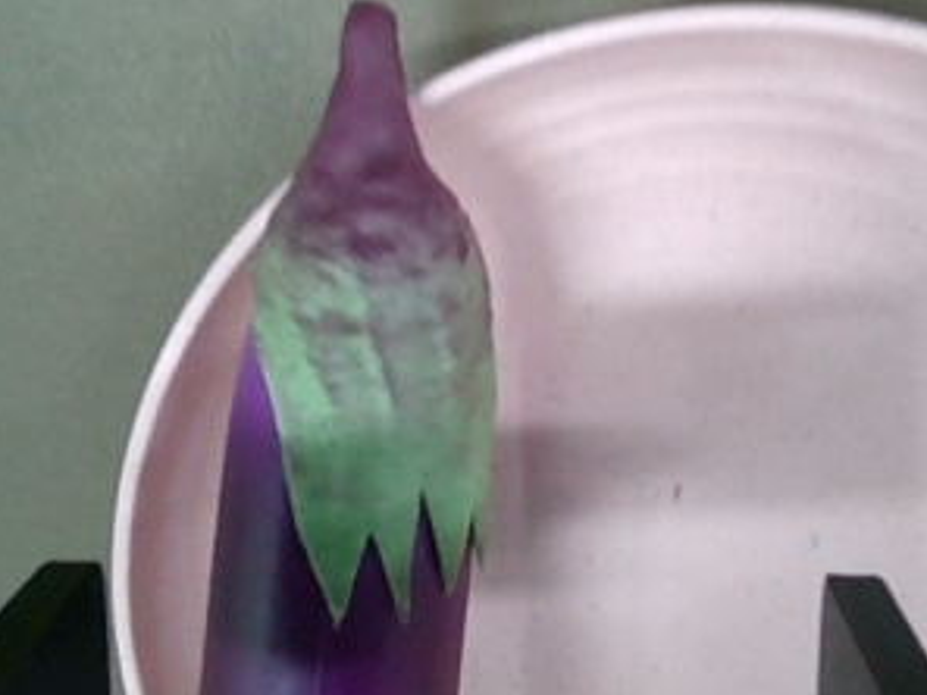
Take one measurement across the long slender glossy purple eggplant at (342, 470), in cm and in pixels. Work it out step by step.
True span ≈ 3.5 cm
Endpoints: (227, 457), (486, 487)
Apparent span = √((486 − 227)² + (487 − 457)²) = 261 px
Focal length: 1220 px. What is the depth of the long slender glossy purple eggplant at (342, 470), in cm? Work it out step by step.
Distance = focal length × true span ÷ apparent span = 1220 × 3.5 ÷ 261 = 16.4 cm
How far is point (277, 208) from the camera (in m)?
0.166
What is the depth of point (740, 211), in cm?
19.5
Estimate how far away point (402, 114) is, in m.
0.165
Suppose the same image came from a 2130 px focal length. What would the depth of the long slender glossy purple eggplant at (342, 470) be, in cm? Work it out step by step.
Distance = focal length × true span ÷ apparent span = 2130 × 3.5 ÷ 261 = 28.6 cm
